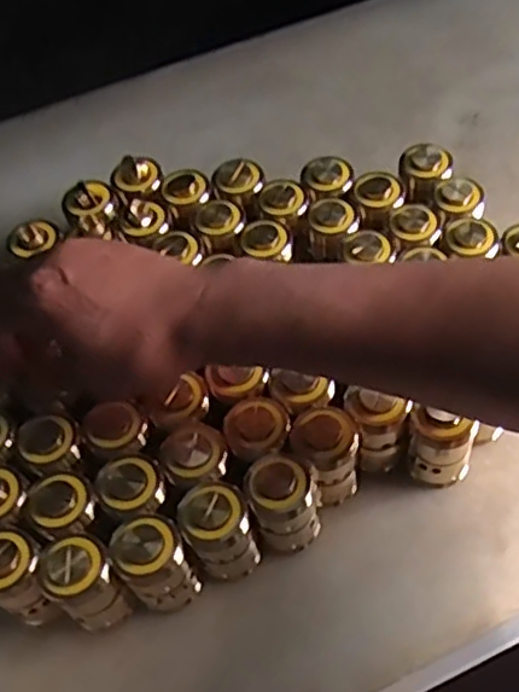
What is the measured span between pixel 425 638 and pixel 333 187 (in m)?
0.311

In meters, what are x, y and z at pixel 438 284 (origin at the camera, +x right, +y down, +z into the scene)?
(0.079, -0.027, 0.326)

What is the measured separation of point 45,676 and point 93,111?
483mm

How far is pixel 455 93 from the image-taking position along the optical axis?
2.175ft

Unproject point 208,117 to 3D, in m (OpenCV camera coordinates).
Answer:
(-0.042, -0.192, 0.658)

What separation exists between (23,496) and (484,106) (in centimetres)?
49.6

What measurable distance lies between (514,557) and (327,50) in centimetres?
50.7

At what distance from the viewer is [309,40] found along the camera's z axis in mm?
739

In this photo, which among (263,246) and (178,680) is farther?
(263,246)

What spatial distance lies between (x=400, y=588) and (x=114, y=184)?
1.141ft

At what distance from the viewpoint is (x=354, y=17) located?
0.773 metres

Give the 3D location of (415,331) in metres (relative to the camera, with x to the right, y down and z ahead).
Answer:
(0.071, -0.006, 0.334)

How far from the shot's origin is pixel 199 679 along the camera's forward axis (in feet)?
1.319

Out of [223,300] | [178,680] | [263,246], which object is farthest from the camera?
[263,246]

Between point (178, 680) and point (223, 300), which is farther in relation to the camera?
point (178, 680)

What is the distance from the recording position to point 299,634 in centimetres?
41.0

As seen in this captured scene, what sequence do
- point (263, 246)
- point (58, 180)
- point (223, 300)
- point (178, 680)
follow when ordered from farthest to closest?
point (58, 180)
point (263, 246)
point (178, 680)
point (223, 300)

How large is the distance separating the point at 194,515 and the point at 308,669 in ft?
0.365

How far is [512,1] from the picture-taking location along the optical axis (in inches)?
28.50

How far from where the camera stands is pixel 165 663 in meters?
0.410

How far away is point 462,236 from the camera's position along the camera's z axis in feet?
1.611

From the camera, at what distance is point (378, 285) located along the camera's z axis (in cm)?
33.9
